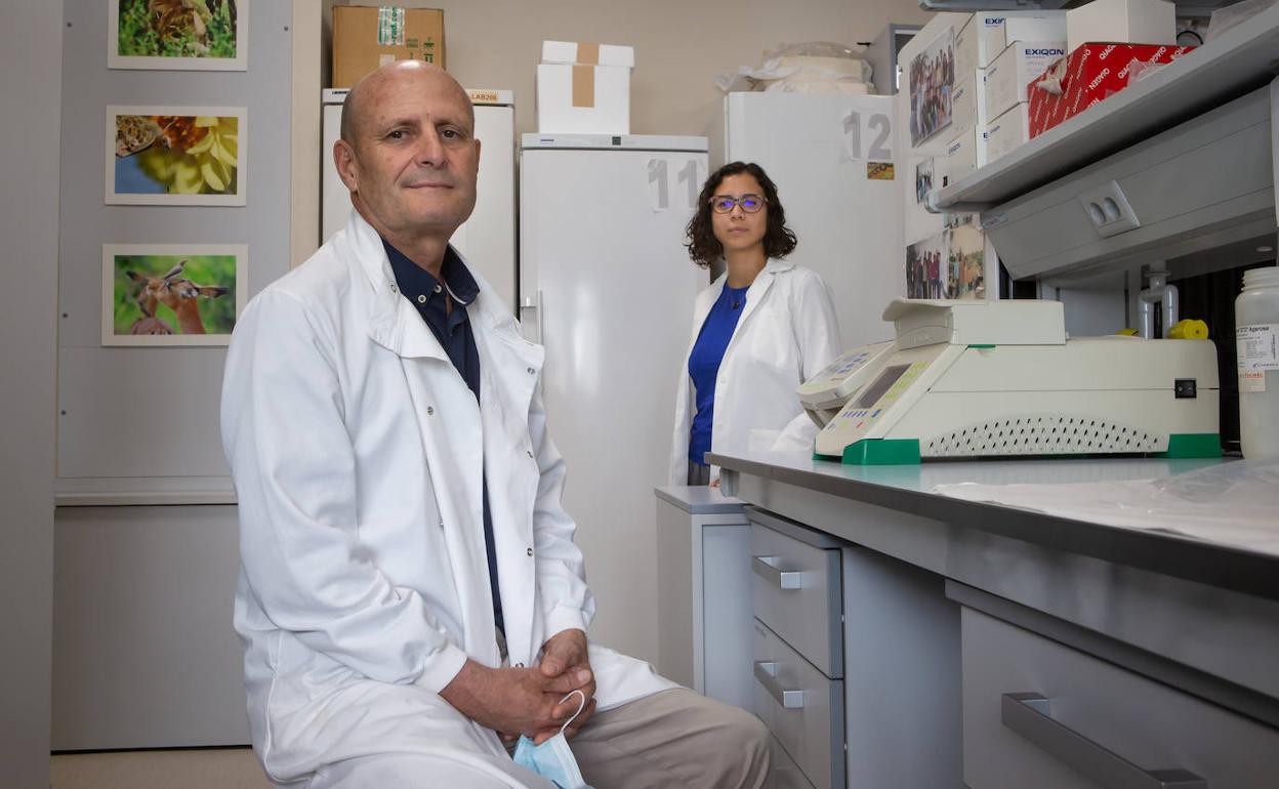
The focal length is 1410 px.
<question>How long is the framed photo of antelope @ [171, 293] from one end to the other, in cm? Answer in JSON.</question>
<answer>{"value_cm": 39.5}</answer>
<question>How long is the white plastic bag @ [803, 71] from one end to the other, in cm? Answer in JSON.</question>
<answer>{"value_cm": 50.2}</answer>
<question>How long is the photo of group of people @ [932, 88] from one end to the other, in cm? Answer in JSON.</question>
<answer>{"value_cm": 27.9}</answer>
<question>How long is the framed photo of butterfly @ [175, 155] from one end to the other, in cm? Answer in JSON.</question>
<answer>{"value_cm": 38.8}</answer>
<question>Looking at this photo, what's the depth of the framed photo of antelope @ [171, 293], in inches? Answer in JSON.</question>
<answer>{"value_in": 151.1}</answer>
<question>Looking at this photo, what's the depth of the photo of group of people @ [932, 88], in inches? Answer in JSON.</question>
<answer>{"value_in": 131.4}</answer>
